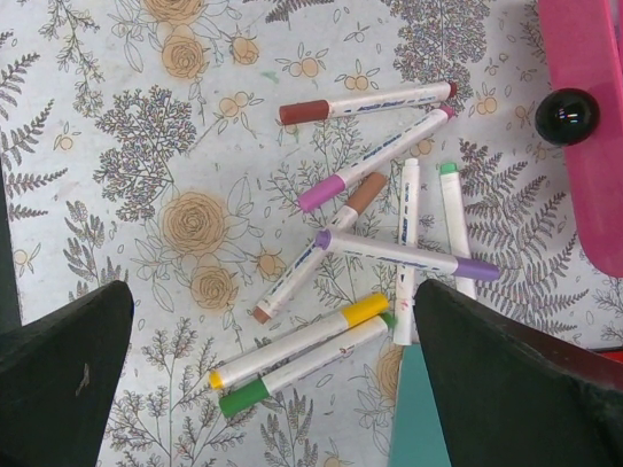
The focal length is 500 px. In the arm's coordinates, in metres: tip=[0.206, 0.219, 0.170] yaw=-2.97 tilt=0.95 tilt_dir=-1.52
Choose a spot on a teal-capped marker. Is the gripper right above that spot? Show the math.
Teal-capped marker: pixel (282, 376)
Where the gripper would land: (231, 277)
Gap right in the image ≈ 0.030 m
Gap up in the image ≈ -0.061 m
Image right, in the arm's axes = (cos(yaw), sin(yaw)) = (cos(-2.97), sin(-2.97)) = (-0.985, -0.171)
Image up, in the arm's axes = (-sin(yaw), cos(yaw)) = (0.171, -0.985)
Move = gap right × image right + gap up × image up = 0.030 × (-0.985, -0.171) + (-0.061) × (0.171, -0.985) = (-0.040, 0.055) m
New position = tip + move = (0.206, 0.219) + (-0.040, 0.055) = (0.166, 0.274) m
Distance to move = √((-0.040)² + 0.055²) = 0.068 m
Lined up (within 0.02 m)? 0.068 ≥ 0.02, so no
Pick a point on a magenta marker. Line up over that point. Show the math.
Magenta marker: pixel (333, 185)
Where the gripper would land: (231, 277)
Gap right in the image ≈ 0.063 m
Gap up in the image ≈ 0.058 m
Image right, in the arm's axes = (cos(yaw), sin(yaw)) = (cos(-2.97), sin(-2.97)) = (-0.985, -0.171)
Image up, in the arm's axes = (-sin(yaw), cos(yaw)) = (0.171, -0.985)
Move = gap right × image right + gap up × image up = 0.063 × (-0.985, -0.171) + 0.058 × (0.171, -0.985) = (-0.052, -0.068) m
New position = tip + move = (0.206, 0.219) + (-0.052, -0.068) = (0.154, 0.151) m
Distance to move = √((-0.052)² + (-0.068)²) = 0.086 m
Lined up before moving (within 0.02 m)? 0.086 ≥ 0.02, so no
